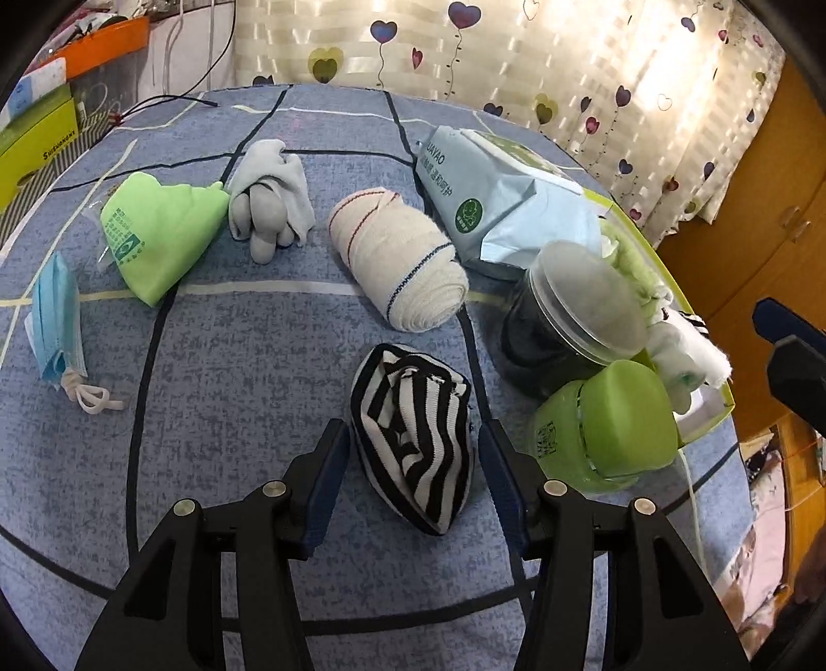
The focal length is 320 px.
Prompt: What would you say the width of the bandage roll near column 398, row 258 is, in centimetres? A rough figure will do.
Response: 5 centimetres.

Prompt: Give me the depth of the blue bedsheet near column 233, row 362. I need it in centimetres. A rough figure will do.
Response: 13 centimetres.

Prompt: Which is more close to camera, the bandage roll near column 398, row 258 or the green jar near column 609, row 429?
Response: The green jar.

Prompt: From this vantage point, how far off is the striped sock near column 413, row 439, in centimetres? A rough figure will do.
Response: 11 centimetres.

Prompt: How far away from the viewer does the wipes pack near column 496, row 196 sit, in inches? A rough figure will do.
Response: 7 inches.

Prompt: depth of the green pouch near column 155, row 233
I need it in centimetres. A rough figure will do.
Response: 13 centimetres.

